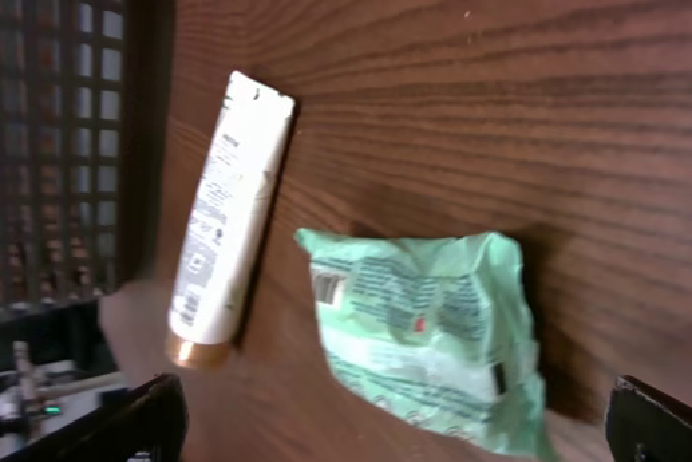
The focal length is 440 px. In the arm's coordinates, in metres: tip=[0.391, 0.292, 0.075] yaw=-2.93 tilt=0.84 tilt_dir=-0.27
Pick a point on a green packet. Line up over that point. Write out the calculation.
Green packet: pixel (430, 346)
Where the gripper would land: (560, 326)
Offset right in the picture ≈ -0.029 m
Offset up in the picture ≈ -0.005 m
Picture right, in the arm's axes = (cos(yaw), sin(yaw)) = (cos(-2.93), sin(-2.93)) = (-0.978, -0.210)
Picture up, in the arm's axes = (-sin(yaw), cos(yaw)) = (0.210, -0.978)
Move = offset right × picture right + offset up × picture up = -0.029 × (-0.978, -0.210) + (-0.005) × (0.210, -0.978) = (0.027, 0.011) m
New position = tip + move = (0.391, 0.292) + (0.027, 0.011) = (0.418, 0.303) m
Length of the move = √(0.027² + 0.011²) = 0.029 m
Lined up before moving (within 0.02 m)? 0.029 ≥ 0.02, so no
